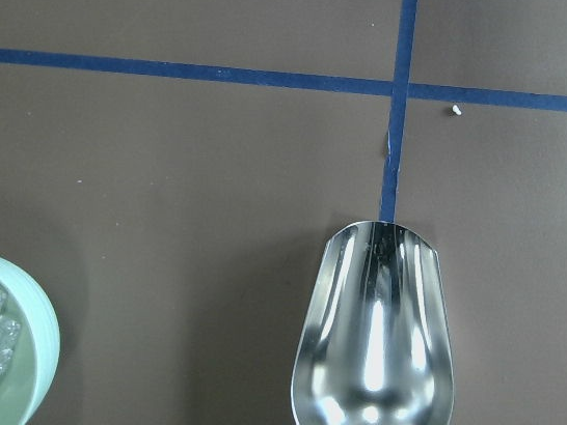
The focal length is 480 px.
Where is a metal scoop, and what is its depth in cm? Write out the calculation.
Location: (372, 360)
Endpoints: (304, 322), (446, 322)
Size in pixels = 446 − 304 = 142 px
Physical size ≈ 8.9 cm
Depth = focal length × physical size ÷ size in pixels = 480 × 8.9 ÷ 142 = 30.1 cm
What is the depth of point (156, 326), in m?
0.335
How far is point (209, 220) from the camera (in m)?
0.332
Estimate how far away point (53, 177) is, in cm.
33.8
